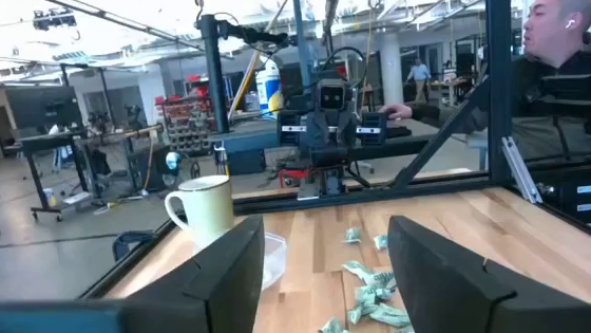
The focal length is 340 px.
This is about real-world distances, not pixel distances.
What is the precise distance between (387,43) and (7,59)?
12.967ft

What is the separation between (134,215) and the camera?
281.6 centimetres

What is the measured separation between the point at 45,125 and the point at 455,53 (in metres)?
4.07

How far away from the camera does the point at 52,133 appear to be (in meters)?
3.20

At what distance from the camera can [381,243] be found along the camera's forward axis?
435 mm

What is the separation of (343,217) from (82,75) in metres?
4.07

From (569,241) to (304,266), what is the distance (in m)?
0.30

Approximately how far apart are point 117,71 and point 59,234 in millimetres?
1866

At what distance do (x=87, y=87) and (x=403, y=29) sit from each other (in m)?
3.39

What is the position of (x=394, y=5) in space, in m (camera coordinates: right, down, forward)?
(0.980, -1.593, 3.390)

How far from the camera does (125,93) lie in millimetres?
3728

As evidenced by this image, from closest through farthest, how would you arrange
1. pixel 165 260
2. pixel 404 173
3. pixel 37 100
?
pixel 165 260 < pixel 404 173 < pixel 37 100

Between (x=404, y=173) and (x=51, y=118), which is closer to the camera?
(x=404, y=173)

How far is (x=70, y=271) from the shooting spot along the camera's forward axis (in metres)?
2.09

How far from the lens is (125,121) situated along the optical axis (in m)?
3.77

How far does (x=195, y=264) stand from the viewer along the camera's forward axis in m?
0.07

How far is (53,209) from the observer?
3.08 metres

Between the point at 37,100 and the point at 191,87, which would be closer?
the point at 37,100

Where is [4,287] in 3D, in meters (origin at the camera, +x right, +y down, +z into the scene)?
(-1.741, 0.721, 2.022)

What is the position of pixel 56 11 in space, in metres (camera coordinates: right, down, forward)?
(-2.467, -1.601, 3.516)

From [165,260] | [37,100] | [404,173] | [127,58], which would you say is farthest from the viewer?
[127,58]

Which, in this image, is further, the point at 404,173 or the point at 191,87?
the point at 191,87

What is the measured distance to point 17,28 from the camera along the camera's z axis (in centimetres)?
351.4
